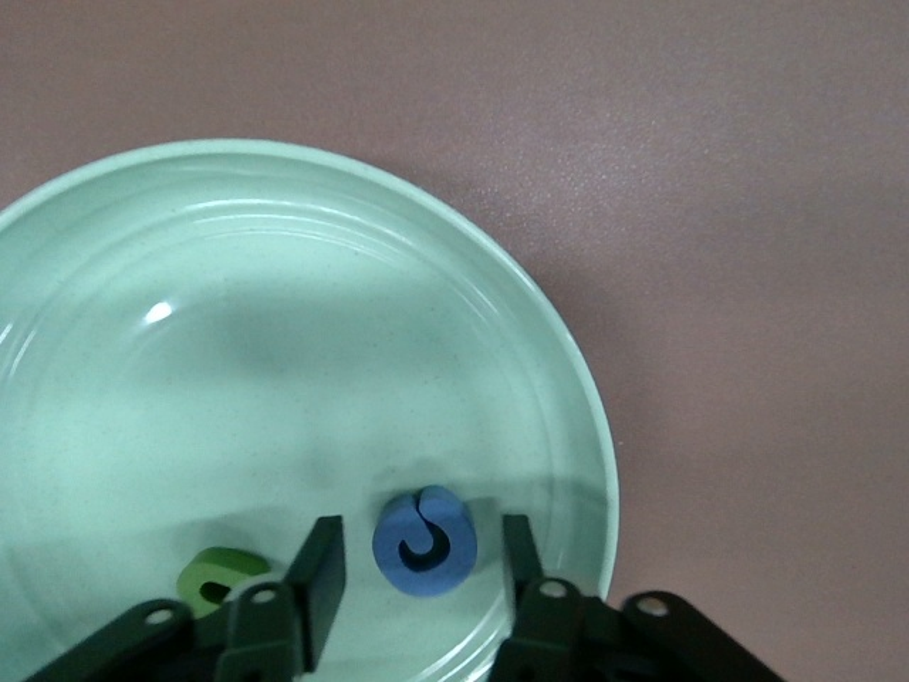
In the real world, how wide is the blue letter? Round it. Don't use digits.
=> Three centimetres
Can you tell how far the blue letter is from the camera? Round it. Don't use digits.
=> Sixteen centimetres
